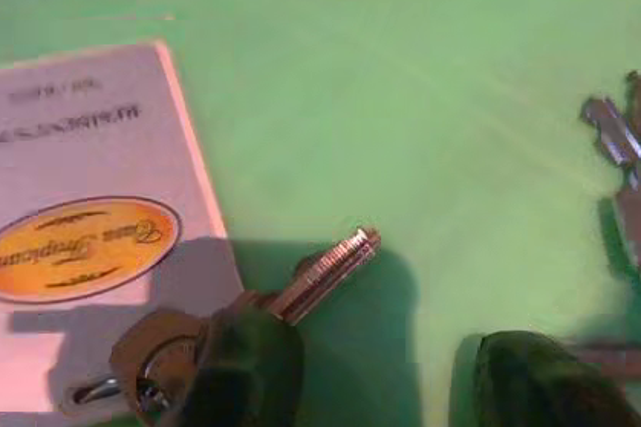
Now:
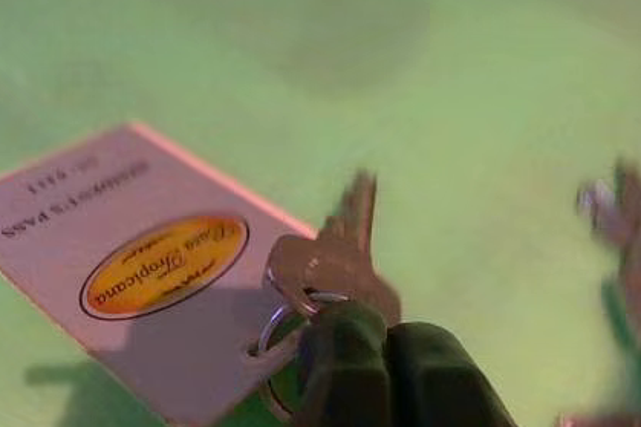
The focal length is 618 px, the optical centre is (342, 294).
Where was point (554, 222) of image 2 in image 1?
[551, 136]
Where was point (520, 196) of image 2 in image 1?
[516, 107]
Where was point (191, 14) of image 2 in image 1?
out of view
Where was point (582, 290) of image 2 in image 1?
[576, 208]
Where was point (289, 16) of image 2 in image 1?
out of view
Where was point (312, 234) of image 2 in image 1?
moved
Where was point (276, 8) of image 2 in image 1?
out of view
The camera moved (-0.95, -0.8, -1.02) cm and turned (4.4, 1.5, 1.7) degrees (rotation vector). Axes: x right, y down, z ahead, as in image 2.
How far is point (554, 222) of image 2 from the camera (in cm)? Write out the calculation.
Same point in image 1: (551, 136)
Lens distortion: small
Corrected for the turn = (551, 136) rotated by (-4.4, -1.5, -1.7) degrees = (526, 181)
Parallax in y = 181 - 222 = -41 px
Pixels from centre = 181 - 294 = -113 px
Depth = (focal length * move down - pixels from centre * move ahead) / parallax = (618 * (-0.8) - (-113) * (-1.02)) / (-41) = (-494.4 - 115.26) / (-41) = -609.66 / (-41) = 14.9 cm
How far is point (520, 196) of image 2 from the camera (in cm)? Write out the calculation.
Same point in image 1: (516, 107)
Lens distortion: small
Corrected for the turn = (516, 107) rotated by (-4.4, -1.5, -1.7) degrees = (491, 154)
Parallax in y = 154 - 196 = -42 px
Pixels from centre = 154 - 294 = -140 px
Depth = (focal length * move down - pixels from centre * move ahead) / parallax = (618 * (-0.8) - (-140) * (-1.02)) / (-42) = (-494.4 - 142.8) / (-42) = -637.2 / (-42) = 15.2 cm
